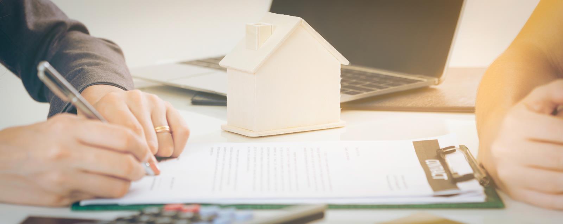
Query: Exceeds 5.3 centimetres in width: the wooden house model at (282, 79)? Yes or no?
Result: yes
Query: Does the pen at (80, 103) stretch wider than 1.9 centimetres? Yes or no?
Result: no
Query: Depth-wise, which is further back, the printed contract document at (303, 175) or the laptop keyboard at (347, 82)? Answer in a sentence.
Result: In terms of distance to the camera, between the printed contract document at (303, 175) and the laptop keyboard at (347, 82) the larger belongs to the laptop keyboard.
